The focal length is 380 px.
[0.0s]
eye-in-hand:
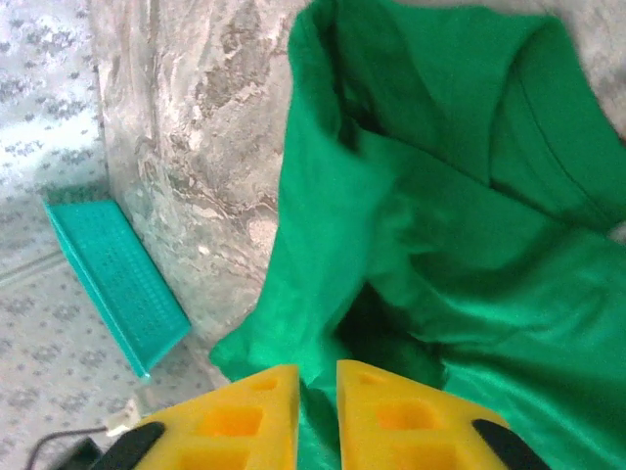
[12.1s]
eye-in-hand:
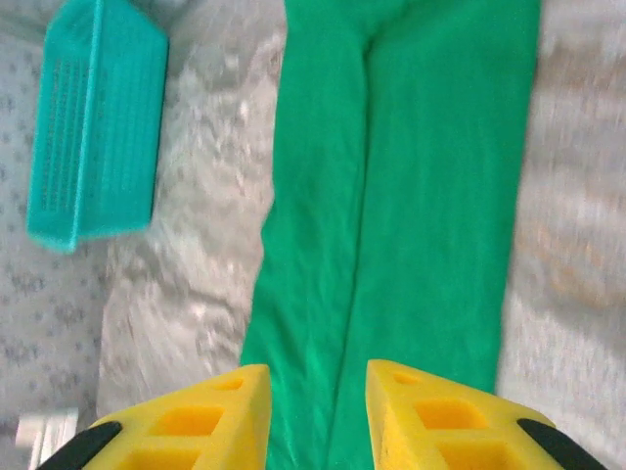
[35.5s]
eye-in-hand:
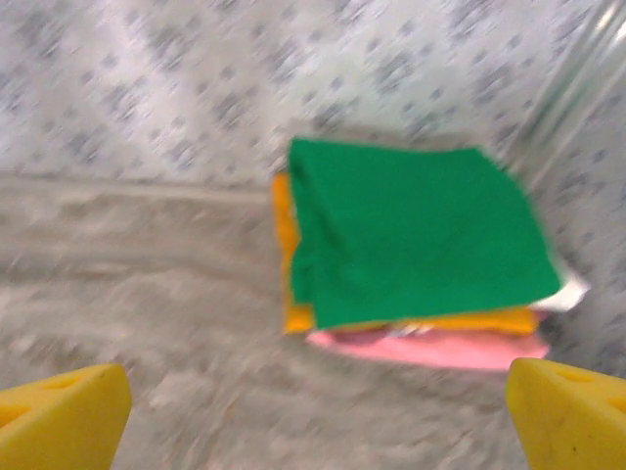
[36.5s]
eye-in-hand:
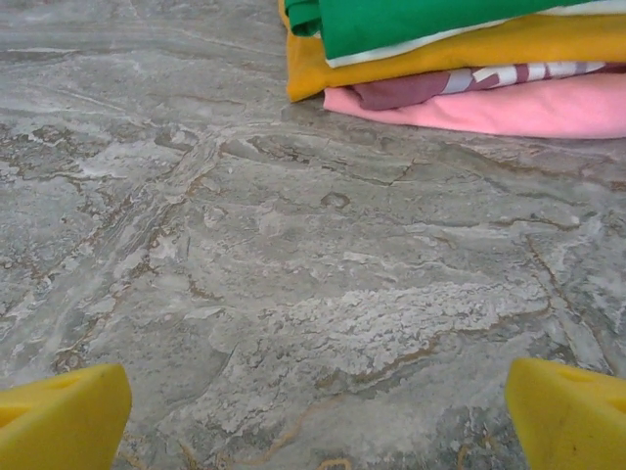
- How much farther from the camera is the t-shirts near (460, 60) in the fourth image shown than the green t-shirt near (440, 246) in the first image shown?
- 1.7 inches
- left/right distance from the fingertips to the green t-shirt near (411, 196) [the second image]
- 2.6 inches to the right
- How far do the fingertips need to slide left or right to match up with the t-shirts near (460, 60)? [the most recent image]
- 3.3 inches to the right
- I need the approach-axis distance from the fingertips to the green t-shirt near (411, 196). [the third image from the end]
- 7.2 inches
